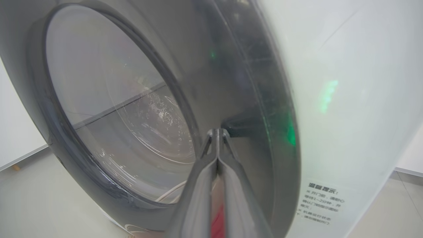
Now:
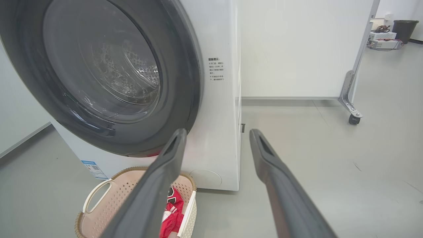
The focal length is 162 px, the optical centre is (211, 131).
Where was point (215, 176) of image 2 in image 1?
out of view
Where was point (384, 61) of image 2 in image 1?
out of view
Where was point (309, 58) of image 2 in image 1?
out of view
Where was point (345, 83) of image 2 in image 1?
out of view
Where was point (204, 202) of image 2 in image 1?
out of view
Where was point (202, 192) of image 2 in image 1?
out of view
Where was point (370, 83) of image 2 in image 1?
out of view
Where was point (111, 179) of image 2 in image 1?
out of view
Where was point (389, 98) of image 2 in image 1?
out of view
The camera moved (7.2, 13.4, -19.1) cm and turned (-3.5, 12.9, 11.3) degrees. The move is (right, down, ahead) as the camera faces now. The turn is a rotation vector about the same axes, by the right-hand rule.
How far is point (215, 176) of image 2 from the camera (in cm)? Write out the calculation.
Same point in image 1: out of view, so can't triangulate
Depth by eye ≈ 54.0 cm
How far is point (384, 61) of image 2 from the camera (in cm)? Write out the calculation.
Same point in image 1: out of view, so can't triangulate
Depth by eye ≈ 165.5 cm
